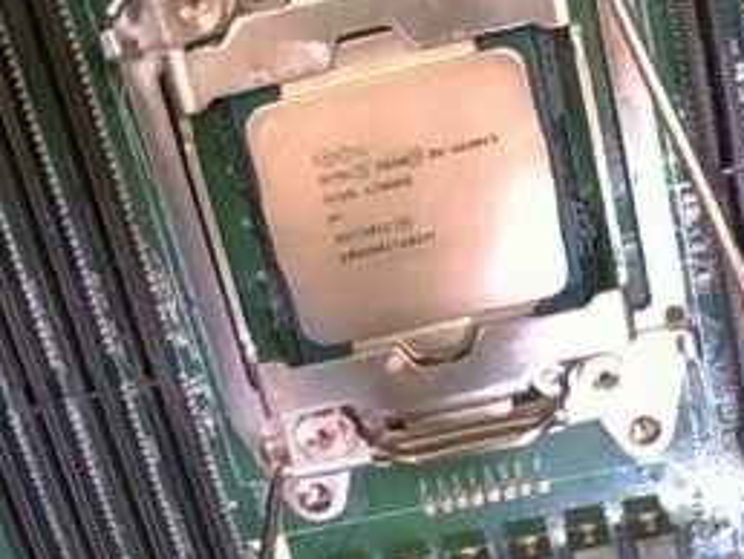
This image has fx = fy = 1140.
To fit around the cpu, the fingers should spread 0.04 meters.
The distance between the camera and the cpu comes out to 0.17 meters.
